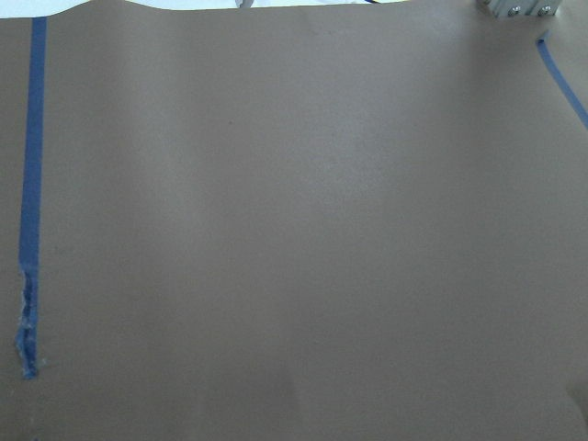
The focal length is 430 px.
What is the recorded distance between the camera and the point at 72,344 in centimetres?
21.1

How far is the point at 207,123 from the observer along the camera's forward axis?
11.27 inches

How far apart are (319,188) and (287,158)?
0.099ft

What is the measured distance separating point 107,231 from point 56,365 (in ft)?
0.243

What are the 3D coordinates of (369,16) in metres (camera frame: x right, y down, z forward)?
(0.064, -0.175, 0.362)

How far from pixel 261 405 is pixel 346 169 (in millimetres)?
154

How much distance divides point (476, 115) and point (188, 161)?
0.707ft

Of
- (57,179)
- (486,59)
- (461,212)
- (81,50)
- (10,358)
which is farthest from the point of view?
(486,59)

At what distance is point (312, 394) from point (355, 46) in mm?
263

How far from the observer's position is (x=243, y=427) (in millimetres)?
204

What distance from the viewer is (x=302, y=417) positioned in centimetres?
21.0

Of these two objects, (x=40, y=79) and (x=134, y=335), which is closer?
(x=134, y=335)

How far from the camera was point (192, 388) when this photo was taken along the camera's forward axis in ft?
0.688

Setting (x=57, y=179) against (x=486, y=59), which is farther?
(x=486, y=59)

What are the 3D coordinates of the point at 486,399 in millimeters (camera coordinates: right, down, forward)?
(102, 93, 226)

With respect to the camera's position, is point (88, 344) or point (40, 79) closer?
point (88, 344)

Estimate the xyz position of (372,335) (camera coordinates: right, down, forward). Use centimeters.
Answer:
(4.3, 6.2, 23.3)

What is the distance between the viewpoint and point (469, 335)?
0.790 feet

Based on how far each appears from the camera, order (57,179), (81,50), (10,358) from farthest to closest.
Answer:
(81,50)
(57,179)
(10,358)

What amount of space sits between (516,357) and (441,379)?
48mm

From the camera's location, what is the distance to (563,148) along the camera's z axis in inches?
12.60

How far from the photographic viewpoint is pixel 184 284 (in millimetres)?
233

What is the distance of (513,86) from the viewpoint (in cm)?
34.4
